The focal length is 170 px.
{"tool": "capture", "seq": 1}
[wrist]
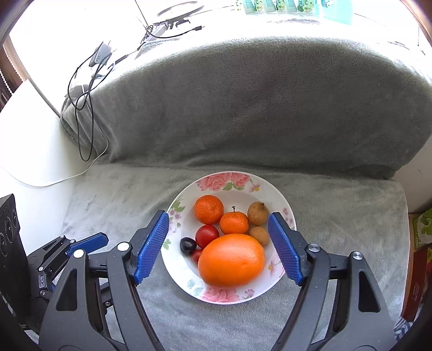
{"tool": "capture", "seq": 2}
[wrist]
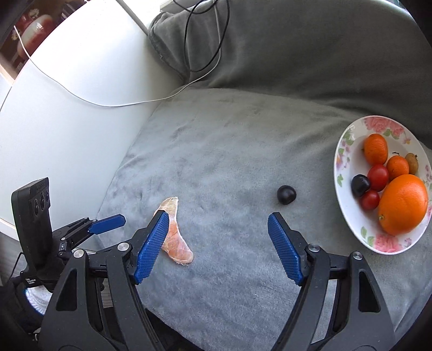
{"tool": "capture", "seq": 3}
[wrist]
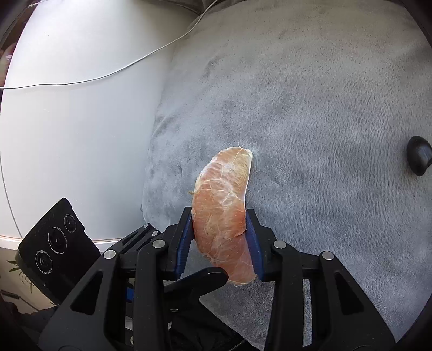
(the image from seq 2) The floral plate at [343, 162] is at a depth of 15.2 centimetres.
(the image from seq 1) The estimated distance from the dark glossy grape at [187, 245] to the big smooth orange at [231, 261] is 7.7 centimetres.
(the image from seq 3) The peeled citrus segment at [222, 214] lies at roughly 10.4 centimetres from the camera.
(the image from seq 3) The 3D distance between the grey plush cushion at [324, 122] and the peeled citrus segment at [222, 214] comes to 9.8 centimetres.
